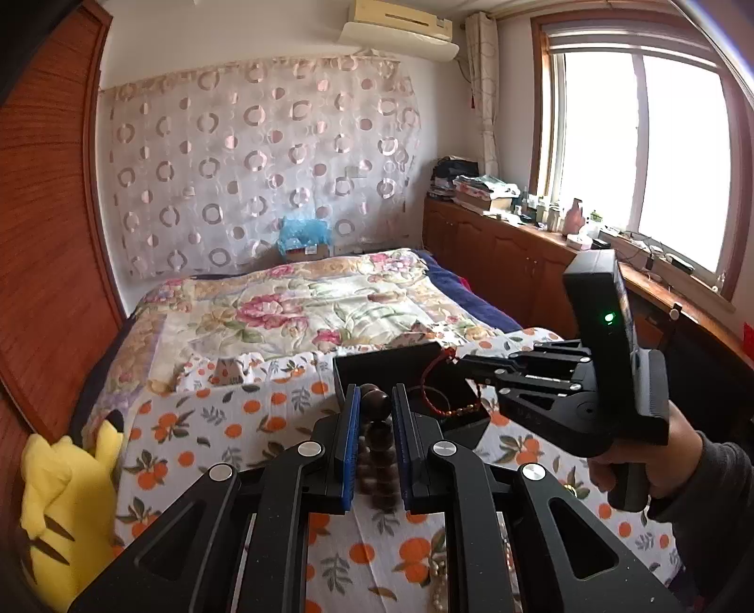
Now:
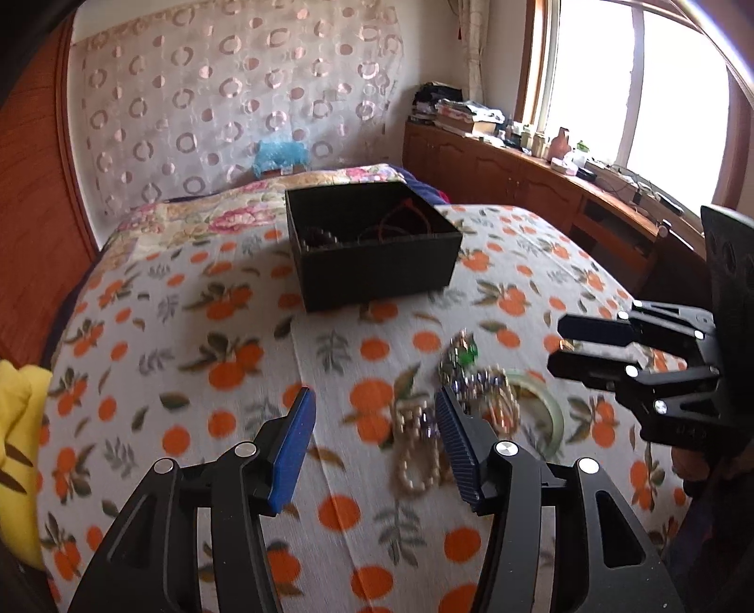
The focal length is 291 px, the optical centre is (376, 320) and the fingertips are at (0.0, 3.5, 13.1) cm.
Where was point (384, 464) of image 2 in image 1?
[423, 595]
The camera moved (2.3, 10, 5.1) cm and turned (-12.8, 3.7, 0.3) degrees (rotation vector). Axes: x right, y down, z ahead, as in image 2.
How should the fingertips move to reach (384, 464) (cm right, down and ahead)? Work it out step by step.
Same point in image 1: (423, 595)
Lens distortion: too large to triangulate
Estimated depth ≈ 14.4 cm
Right of the camera ≈ 0.4 cm
Down from the camera ≈ 7.8 cm
From the fingertips = (right, down, depth) - fingertips = (0.4, 7.8, 14.4) - (0.0, 3.5, 13.1) = (0.4, 4.3, 1.3) cm
Between the fingers? no
